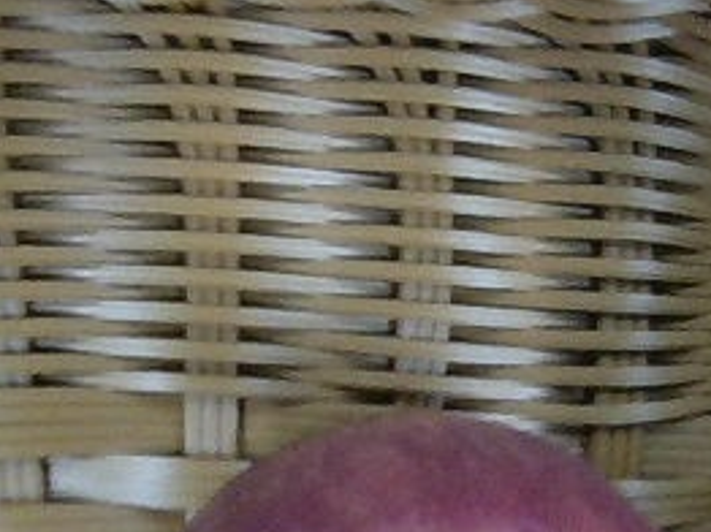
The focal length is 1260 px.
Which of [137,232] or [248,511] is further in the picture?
[137,232]

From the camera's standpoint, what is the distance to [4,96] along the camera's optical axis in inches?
7.64

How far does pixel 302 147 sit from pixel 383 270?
2.3 cm

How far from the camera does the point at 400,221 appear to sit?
0.204 meters

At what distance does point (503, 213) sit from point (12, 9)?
0.083 meters

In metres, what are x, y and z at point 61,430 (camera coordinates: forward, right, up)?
(0.195, -0.046, -0.026)

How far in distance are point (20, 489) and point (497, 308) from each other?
8.2 cm

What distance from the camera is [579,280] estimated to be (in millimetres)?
211

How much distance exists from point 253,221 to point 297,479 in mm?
58

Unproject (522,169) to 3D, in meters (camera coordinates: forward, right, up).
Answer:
(0.207, 0.027, 0.016)

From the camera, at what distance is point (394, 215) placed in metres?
0.205

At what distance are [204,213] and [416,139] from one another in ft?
0.118

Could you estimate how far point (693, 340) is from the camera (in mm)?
213

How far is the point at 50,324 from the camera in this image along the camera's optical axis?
19.4 cm

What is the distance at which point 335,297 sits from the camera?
0.664ft

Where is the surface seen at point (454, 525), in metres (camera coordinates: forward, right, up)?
(0.142, 0.011, -0.029)

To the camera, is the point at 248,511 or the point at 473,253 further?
the point at 473,253

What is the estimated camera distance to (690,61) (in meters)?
0.214

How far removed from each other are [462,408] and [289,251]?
3.9 centimetres

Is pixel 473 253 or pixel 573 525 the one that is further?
pixel 473 253

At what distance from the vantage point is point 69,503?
0.197 meters
